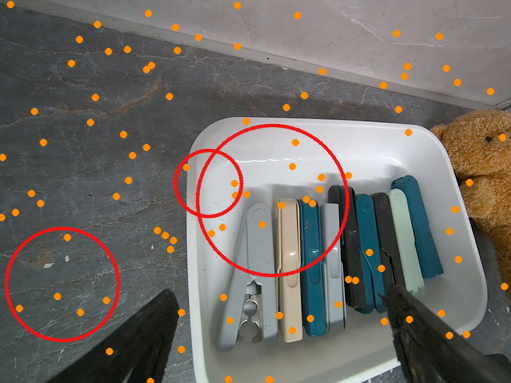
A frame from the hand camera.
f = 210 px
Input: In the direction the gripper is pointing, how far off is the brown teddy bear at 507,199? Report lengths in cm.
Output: 22.7cm
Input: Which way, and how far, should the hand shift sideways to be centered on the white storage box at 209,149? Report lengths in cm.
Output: left 7.6cm
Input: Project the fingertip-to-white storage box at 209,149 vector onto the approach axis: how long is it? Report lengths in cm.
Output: 15.0cm
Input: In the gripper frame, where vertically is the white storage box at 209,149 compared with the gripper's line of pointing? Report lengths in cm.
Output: up 1.7cm
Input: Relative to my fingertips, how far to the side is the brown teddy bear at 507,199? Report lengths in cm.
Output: right 35.3cm
